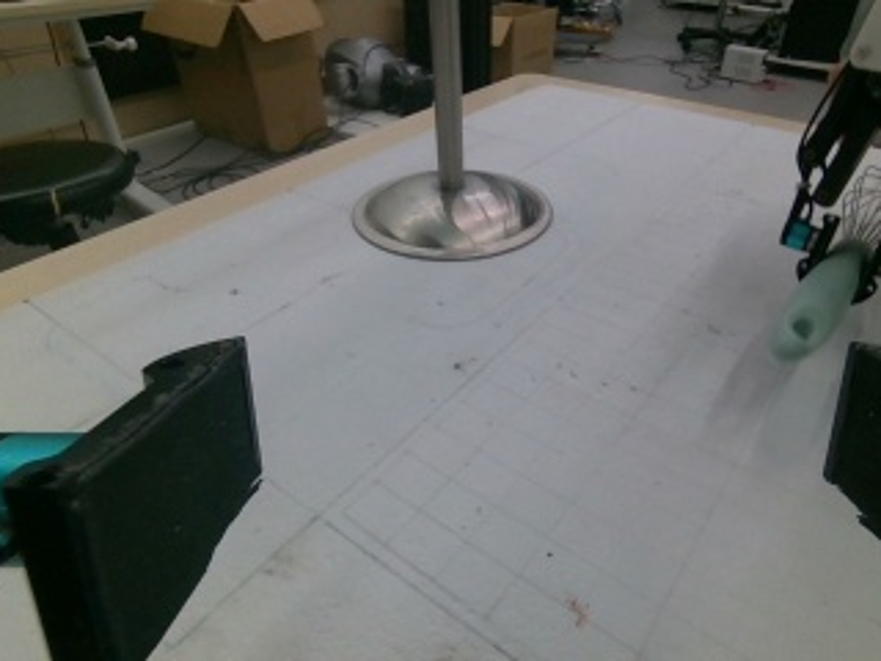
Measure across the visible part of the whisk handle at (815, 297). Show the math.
Physical span ~ 2.4 cm
Edges: (796, 288), (845, 313)
Apparent span = sqrt((845 - 796)**2 + (313 - 288)**2) = 55 px
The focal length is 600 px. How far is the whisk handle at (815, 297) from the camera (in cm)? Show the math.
Depth = focal length * physical span / apparent span = 600 * 2.4 / 55 = 26.2 cm
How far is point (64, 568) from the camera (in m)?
0.054
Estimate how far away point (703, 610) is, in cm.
20.8
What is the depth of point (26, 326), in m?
0.339
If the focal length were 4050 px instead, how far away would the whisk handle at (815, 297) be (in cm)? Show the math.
Depth = focal length * physical span / apparent span = 4050 * 2.4 / 55 = 176.7 cm
